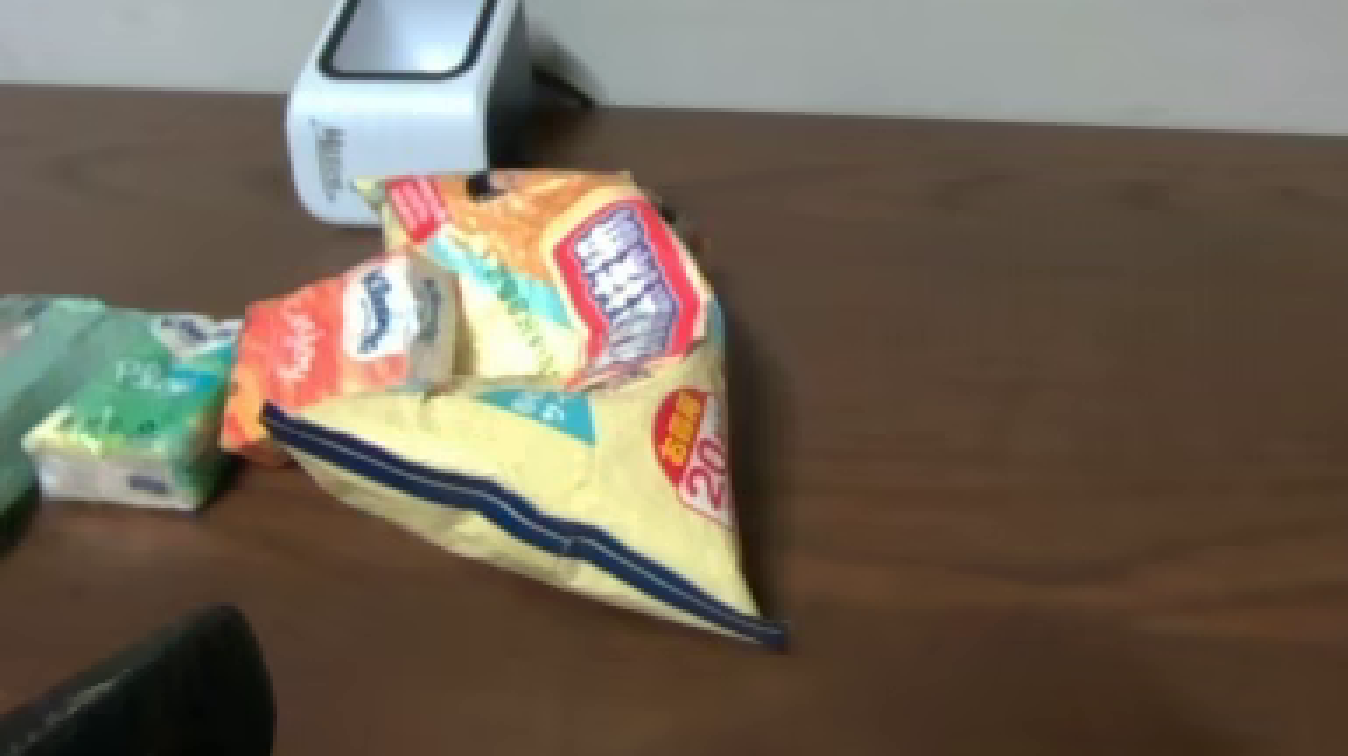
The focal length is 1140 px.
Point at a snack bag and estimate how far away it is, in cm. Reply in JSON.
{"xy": [348, 337], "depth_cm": 34.9}
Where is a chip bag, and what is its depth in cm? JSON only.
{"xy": [547, 467], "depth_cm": 27.7}
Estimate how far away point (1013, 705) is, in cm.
29.1
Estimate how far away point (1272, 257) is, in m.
0.485
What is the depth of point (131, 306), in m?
0.455
